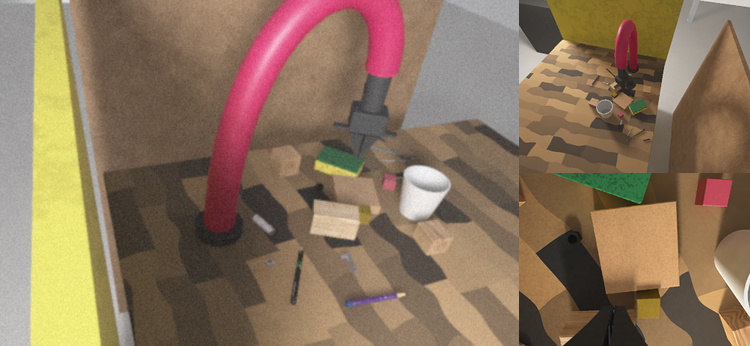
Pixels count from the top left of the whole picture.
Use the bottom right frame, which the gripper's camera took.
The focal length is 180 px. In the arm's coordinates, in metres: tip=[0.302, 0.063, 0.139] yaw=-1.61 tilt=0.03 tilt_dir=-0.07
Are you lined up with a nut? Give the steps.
Nut: at (569, 240)
Spot straight below the gripper: (622, 264)
Error right in the picture ≈ -0.062 m
Error up in the picture ≈ 0.023 m
Picture right, in the arm's axes = (cos(yaw), sin(yaw)) = (cos(-1.61), sin(-1.61)) = (-0.039, -0.999)
Picture up, in the arm's axes = (-sin(yaw), cos(yaw)) = (0.999, -0.039)
Move = error right × picture right + error up × picture up = -0.062 × (-0.039, -0.999) + 0.023 × (0.999, -0.039) = (0.025, 0.061) m
Target = tip + move = (0.302, 0.063) + (0.025, 0.061) = (0.327, 0.124) m
Length of the move = √(0.025² + 0.061²) = 0.066 m
Lined up (within 0.02 m)? 0.066 ≥ 0.02, so no
